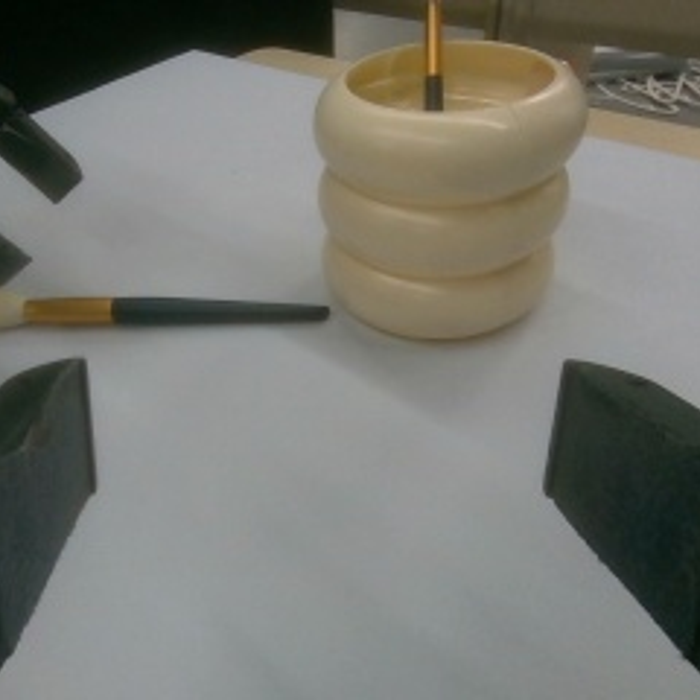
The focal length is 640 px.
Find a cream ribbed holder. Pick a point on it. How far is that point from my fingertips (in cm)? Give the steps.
Where the fingertips would meet: at (311, 386), depth: about 11.2 cm
Cream ribbed holder: at (444, 182), depth: about 22.3 cm
Forward = object depth - fingertip depth = 22.3 - 11.2 = 11.1 cm
Right of the fingertips: about 5.6 cm
Down from the fingertips: about -6.6 cm
Total distance = sqrt(forward^2 + right^2 + down^2) = sqrt(11.1^2 + 5.6^2 + (-6.6)^2) = 14.1 cm
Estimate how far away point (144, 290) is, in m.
0.331
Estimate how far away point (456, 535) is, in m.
0.208
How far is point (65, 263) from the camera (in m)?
0.358
